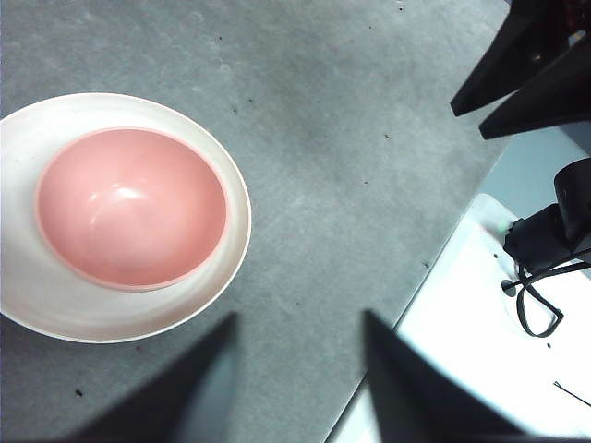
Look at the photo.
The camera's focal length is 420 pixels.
Operator: What's the distance from my viewpoint to the bowl at x=132, y=214?
A) 54 in
B) 34 in
C) 13 in
D) 21 in
Robot: C
Operator: How far is the white plate at x=46, y=297 from my fingertips?
A) 4 in
B) 27 in
C) 14 in
D) 7 in
Robot: D
Operator: My fingers vs the bowl at x=132, y=214: how far apart, left to right?
A) right 5 in
B) left 5 in
Robot: B
